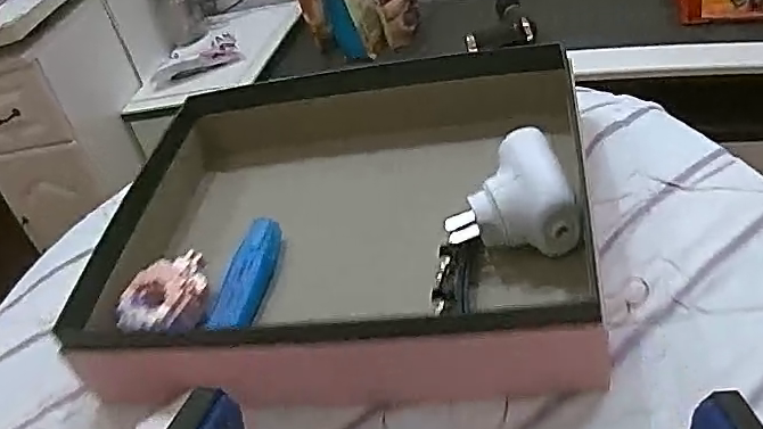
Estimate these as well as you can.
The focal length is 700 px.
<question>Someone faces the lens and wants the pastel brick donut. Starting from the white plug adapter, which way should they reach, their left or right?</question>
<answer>right</answer>
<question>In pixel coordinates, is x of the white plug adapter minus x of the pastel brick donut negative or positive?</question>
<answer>positive</answer>
